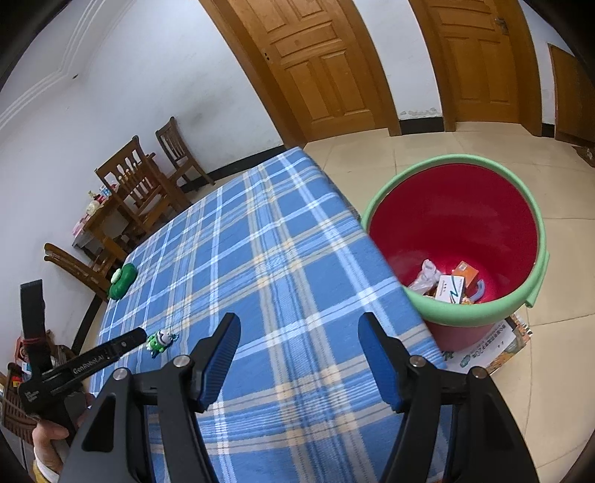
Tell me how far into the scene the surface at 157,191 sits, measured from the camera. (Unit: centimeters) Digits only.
139.7
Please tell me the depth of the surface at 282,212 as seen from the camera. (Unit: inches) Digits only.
12.0
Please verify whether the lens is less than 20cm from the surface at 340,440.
Yes
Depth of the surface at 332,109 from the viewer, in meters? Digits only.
1.631
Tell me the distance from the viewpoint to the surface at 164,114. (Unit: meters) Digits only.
1.722
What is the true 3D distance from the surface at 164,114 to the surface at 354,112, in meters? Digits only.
1.886
